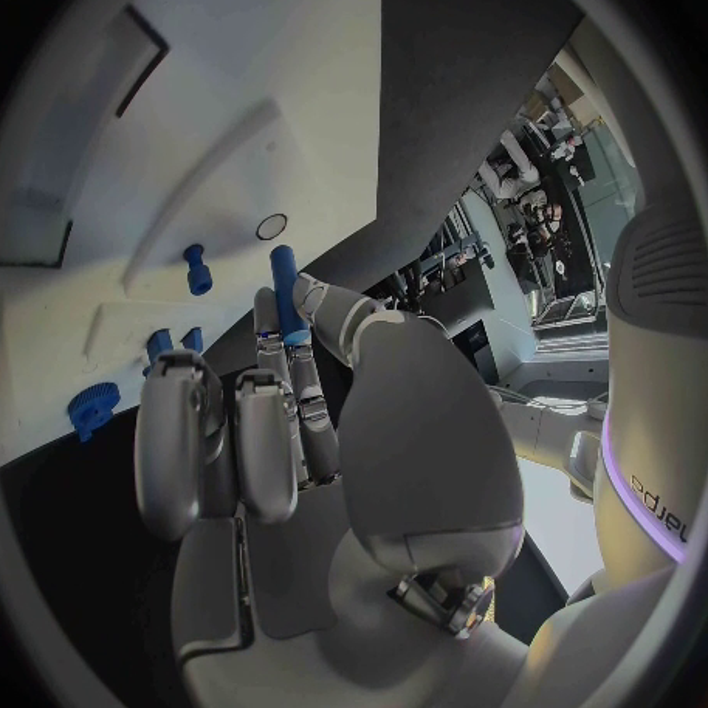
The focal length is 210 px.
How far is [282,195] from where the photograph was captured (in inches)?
4.13

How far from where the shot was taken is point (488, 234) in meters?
2.437

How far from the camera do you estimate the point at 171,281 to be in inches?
3.77

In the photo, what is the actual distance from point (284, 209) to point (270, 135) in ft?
0.164

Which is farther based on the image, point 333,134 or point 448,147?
point 448,147

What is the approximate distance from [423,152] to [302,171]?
121mm

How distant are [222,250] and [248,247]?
21 millimetres

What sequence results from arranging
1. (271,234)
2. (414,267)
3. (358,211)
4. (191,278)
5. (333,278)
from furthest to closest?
(414,267), (333,278), (358,211), (271,234), (191,278)

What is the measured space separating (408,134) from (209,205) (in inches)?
5.46

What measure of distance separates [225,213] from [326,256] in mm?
166

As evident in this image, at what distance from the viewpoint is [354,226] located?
0.208 metres

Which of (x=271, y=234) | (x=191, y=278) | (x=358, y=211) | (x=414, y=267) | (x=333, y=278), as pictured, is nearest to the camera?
(x=191, y=278)

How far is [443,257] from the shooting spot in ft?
4.059

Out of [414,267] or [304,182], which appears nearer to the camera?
[304,182]

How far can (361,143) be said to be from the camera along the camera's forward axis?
0.346 feet

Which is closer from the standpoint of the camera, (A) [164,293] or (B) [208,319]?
(A) [164,293]

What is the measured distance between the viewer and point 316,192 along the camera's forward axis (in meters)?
0.125

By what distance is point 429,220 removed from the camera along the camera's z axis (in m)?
0.336

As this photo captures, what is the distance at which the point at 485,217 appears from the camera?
238.6 cm

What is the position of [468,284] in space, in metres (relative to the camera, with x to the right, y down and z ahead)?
(0.806, -0.395, 1.316)

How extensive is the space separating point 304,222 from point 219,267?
0.223 ft

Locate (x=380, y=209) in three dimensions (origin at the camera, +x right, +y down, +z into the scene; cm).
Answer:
(3.0, -13.0, 21.5)

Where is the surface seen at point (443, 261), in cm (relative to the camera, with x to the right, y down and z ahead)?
(58.4, -48.6, 124.1)
